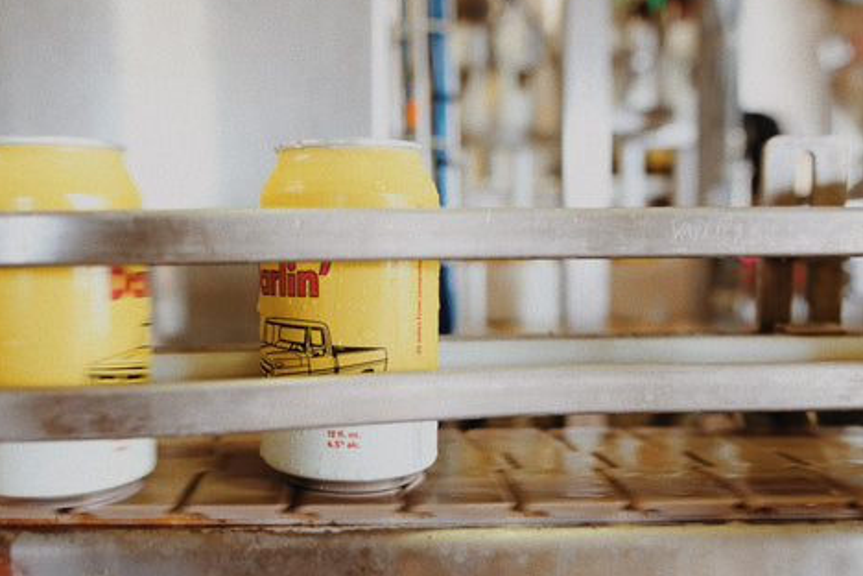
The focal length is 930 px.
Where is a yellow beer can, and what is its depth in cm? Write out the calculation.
Location: (50, 314)
Endpoints: (39, 137), (58, 499)
Size in pixels = √((58 - 39)² + (499 - 137)²) = 362 px
Real size ≈ 12.3 cm
Depth = focal length · real size / size in pixels = 930 · 12.3 / 362 = 31.6 cm
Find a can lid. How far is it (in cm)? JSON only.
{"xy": [43, 141], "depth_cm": 31.7}
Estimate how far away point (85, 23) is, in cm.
47.9
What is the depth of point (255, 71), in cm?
48.3
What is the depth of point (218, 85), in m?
0.485
